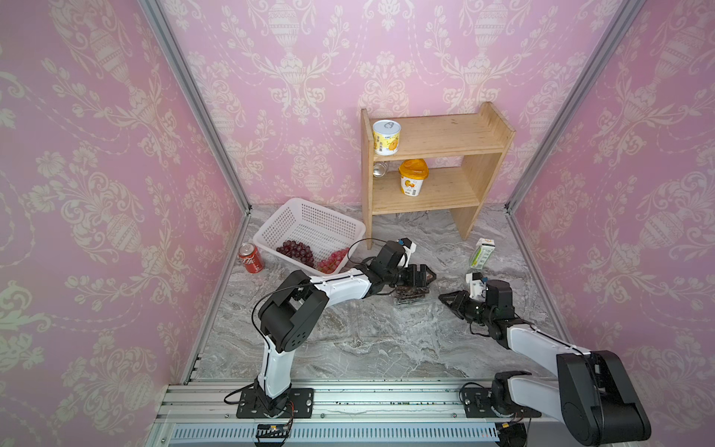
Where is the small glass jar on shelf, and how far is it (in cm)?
(380, 168), 96.4 cm
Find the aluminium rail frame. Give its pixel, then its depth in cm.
(427, 410), 74.6 cm
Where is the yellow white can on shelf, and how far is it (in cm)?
(386, 139), 72.2 cm
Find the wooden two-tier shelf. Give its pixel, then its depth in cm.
(446, 164), 109.5 cm
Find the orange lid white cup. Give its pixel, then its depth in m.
(413, 172), 0.895 m
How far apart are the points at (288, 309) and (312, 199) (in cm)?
78.1
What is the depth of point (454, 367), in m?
0.816
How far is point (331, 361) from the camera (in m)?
0.828
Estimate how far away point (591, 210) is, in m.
0.848
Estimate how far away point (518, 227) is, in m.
1.218
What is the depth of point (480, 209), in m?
0.966
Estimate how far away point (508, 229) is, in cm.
115.5
